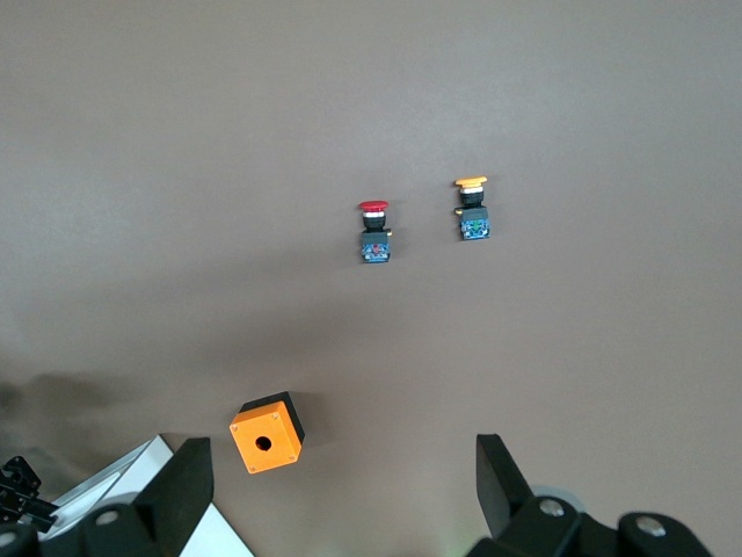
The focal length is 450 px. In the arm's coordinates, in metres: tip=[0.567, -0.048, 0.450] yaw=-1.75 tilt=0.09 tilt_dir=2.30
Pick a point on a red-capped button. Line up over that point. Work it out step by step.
Red-capped button: pixel (369, 205)
Where the gripper would land: (381, 263)
Gap right in the picture ≈ -0.015 m
Gap up in the picture ≈ 0.075 m
Picture right, in the arm's axes = (cos(yaw), sin(yaw)) = (cos(-1.75), sin(-1.75)) = (-0.178, -0.984)
Picture up, in the arm's axes = (-sin(yaw), cos(yaw)) = (0.984, -0.178)
Move = gap right * picture right + gap up * picture up = -0.015 * (-0.178, -0.984) + 0.075 * (0.984, -0.178) = (0.076, 0.001) m
New position = tip + move = (0.567, -0.048) + (0.076, 0.001) = (0.643, -0.047) m
Distance to move = sqrt(0.076^2 + 0.001^2) = 0.076 m
Lined up before moving (within 0.02 m)? 0.076 >= 0.02, so no
